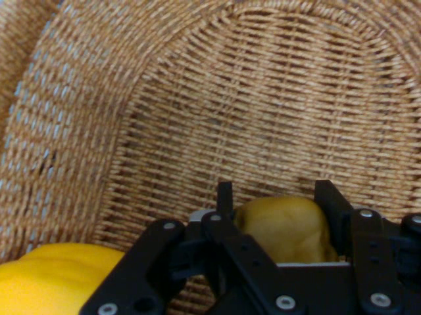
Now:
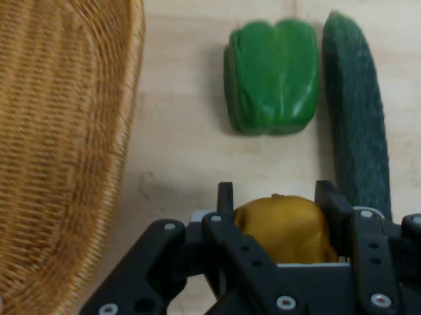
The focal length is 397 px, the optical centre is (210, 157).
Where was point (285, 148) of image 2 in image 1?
out of view
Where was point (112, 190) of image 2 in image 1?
out of view
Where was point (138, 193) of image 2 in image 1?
out of view
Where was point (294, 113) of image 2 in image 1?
out of view
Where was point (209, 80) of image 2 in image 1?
out of view
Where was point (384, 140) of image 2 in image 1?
out of view
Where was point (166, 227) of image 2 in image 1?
on the gripper
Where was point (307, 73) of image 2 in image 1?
out of view
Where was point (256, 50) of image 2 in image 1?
out of view
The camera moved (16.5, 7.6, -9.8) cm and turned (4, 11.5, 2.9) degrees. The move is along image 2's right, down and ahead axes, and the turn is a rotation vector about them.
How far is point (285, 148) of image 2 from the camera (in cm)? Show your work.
Same point in image 1: out of view, so can't triangulate
Depth ≈ 32.8 cm
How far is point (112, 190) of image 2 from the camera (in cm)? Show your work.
Same point in image 1: out of view, so can't triangulate
Depth ≈ 23.9 cm
